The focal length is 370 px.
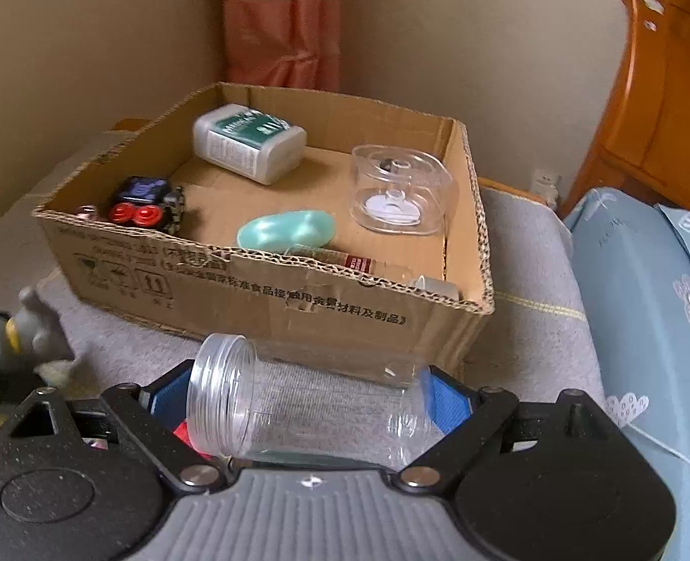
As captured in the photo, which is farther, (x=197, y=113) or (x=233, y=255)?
(x=197, y=113)

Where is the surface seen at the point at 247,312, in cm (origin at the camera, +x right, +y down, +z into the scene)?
(-4.7, 1.5, 17.6)

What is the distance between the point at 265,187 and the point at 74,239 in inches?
6.63

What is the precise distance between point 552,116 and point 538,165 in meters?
0.16

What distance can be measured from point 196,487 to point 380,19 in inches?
39.94

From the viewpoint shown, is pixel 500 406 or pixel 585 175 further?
pixel 585 175

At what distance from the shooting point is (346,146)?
35.9 cm

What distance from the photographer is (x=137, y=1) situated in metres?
0.38

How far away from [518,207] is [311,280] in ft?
0.97

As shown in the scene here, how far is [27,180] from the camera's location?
12.84 inches

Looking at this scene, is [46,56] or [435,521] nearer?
[435,521]

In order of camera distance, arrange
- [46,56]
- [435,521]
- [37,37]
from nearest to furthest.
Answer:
[435,521], [37,37], [46,56]

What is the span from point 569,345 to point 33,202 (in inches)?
19.63

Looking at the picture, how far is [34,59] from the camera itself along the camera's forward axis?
0.26 m

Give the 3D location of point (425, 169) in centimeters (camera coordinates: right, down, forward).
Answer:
(6.1, -8.3, 27.0)

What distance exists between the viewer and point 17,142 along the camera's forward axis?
0.29 meters

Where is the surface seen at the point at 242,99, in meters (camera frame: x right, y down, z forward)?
(-0.100, -0.183, 0.335)

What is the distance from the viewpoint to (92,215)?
0.19m

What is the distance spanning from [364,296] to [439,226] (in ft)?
0.47

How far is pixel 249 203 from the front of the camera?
28.2 cm

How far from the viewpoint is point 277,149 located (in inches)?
11.08

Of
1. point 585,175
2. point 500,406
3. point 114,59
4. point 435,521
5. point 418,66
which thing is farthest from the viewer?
point 418,66

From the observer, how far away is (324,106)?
0.33 m
